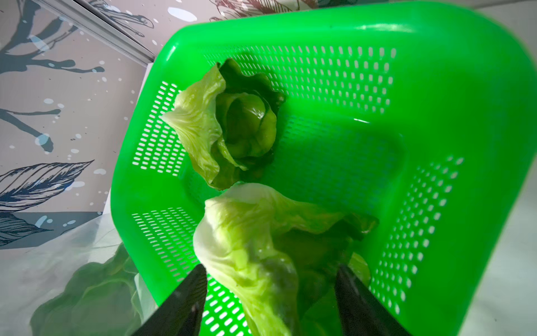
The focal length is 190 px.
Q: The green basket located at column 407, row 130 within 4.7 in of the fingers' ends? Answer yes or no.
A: No.
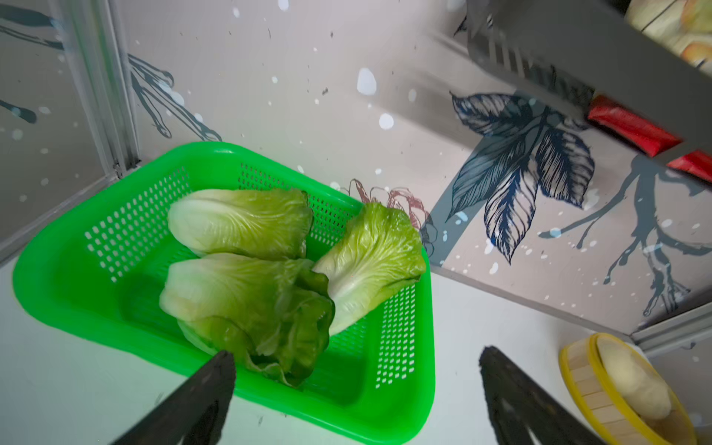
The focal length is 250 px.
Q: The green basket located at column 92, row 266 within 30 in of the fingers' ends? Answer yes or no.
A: Yes.
